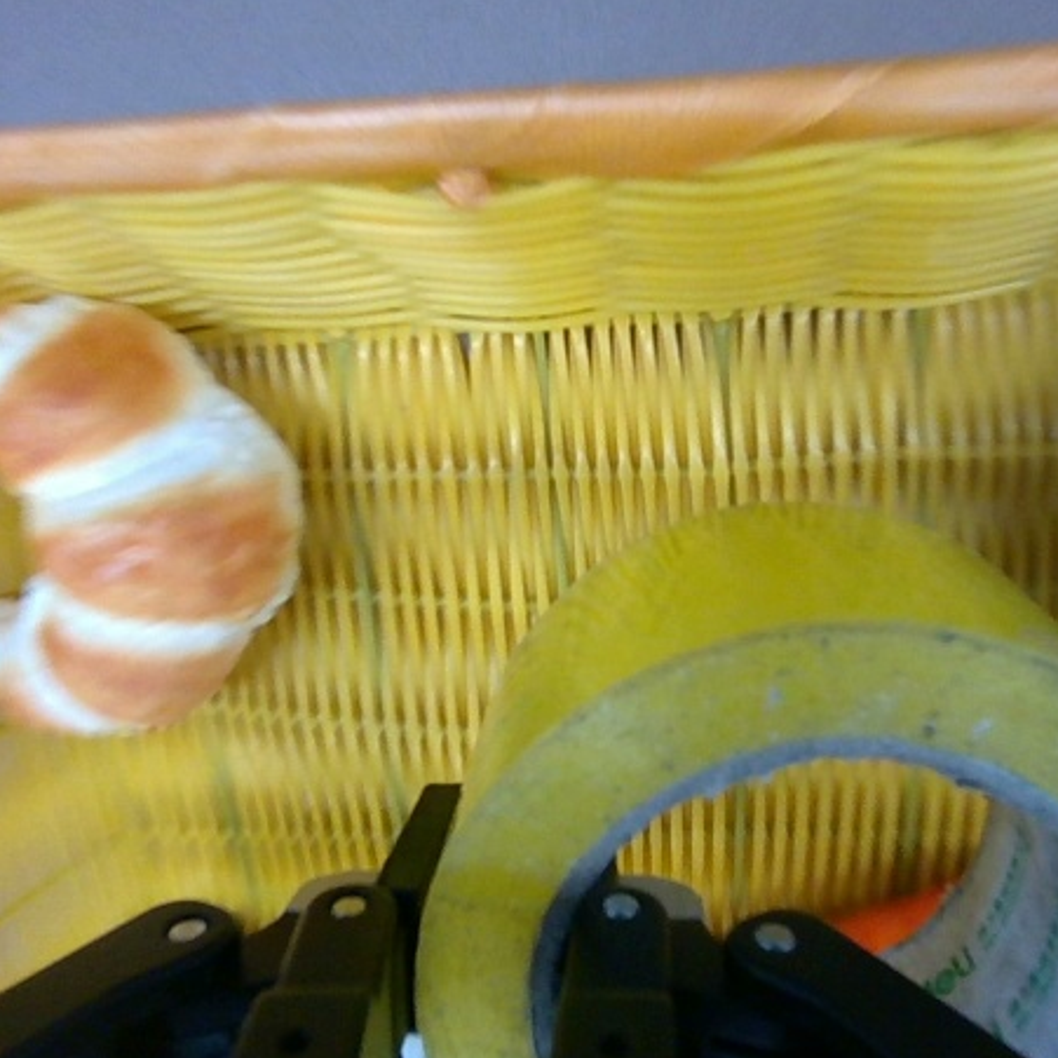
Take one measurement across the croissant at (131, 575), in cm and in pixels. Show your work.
Actual size ≈ 9.2 cm
Edge pixels: (86, 300), (156, 726)
Apparent size = √((156 − 86)² + (726 − 300)²) = 432 px
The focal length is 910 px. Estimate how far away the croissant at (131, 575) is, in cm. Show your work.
Distance from the camera = focal length × actual size / apparent size = 910 × 9.2 / 432 = 19.4 cm
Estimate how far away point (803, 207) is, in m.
0.157
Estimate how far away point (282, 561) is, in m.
0.197
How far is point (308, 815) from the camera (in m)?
0.249
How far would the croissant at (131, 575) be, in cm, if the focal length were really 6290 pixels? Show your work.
Distance from the camera = focal length × actual size / apparent size = 6290 × 9.2 / 432 = 134.0 cm
